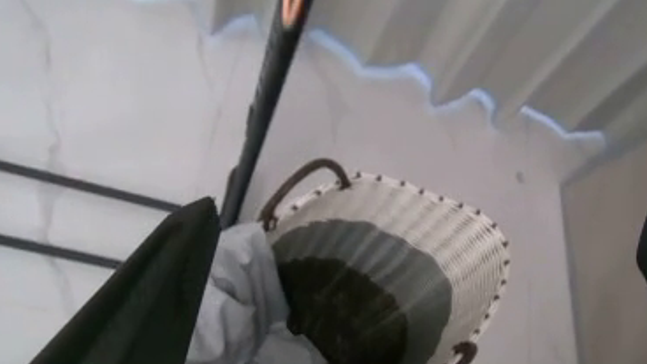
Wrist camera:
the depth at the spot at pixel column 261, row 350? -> It's about 1.03 metres away.
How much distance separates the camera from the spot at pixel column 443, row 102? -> Estimated at 1.51 metres.
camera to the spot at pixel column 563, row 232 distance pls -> I'd estimate 1.44 metres.
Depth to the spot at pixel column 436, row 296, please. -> Maybe 0.97 metres.
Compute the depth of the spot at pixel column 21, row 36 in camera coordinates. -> 1.29 metres or so.
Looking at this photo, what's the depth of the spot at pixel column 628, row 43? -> Its depth is about 1.27 metres.
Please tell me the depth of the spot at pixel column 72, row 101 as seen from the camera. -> 1.25 metres.
